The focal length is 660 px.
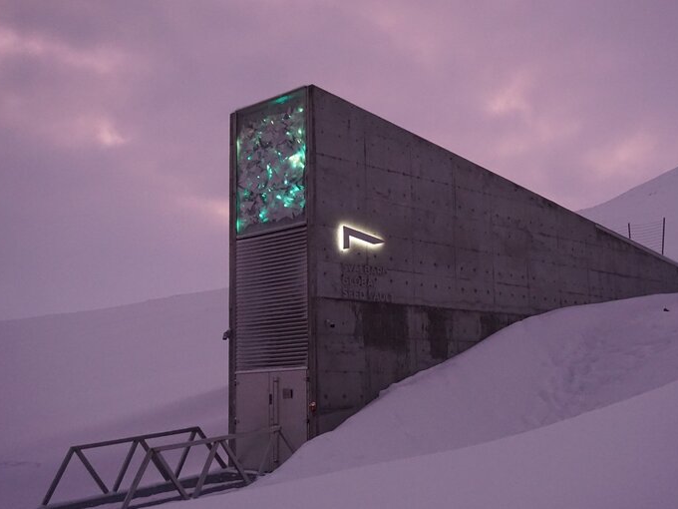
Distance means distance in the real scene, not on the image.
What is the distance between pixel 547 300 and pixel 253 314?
746cm

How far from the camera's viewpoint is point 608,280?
17.5m

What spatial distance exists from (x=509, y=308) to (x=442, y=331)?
230 cm

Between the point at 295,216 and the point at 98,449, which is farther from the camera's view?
the point at 98,449

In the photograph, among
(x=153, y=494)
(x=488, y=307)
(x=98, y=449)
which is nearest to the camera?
(x=153, y=494)

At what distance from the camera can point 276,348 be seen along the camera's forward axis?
12237 mm

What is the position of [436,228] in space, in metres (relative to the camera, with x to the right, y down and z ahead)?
(2.09, -0.57, 14.06)

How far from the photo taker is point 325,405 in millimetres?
11494

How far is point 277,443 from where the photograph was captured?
11.8 m

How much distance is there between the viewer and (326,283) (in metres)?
12.0

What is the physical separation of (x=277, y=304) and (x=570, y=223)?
28.7ft

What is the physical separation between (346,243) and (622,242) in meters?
9.63

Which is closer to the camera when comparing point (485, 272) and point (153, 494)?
point (153, 494)

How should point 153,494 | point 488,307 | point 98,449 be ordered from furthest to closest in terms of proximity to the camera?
1. point 98,449
2. point 488,307
3. point 153,494

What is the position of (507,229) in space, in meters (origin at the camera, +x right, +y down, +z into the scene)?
(4.00, -0.61, 15.46)

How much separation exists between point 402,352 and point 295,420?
104 inches

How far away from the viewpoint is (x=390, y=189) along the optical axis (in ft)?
44.0

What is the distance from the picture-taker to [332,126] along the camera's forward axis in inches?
496

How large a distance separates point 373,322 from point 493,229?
14.2 feet

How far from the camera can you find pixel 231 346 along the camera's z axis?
13.2 m

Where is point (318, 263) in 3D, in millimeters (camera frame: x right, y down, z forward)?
(-366, 171, 11925)

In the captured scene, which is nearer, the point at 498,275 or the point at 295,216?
the point at 295,216

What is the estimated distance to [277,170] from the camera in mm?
12778
